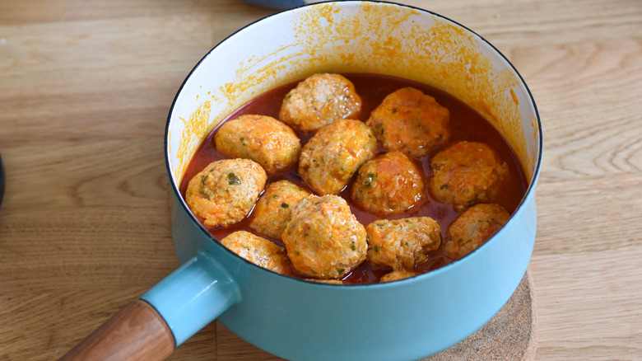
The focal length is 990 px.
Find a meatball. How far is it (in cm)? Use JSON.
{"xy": [410, 123], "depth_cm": 59.1}
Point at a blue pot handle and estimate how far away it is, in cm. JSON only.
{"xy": [162, 315], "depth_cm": 47.2}
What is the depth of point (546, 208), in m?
0.621
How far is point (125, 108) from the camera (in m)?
0.688
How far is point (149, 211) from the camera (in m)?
0.628
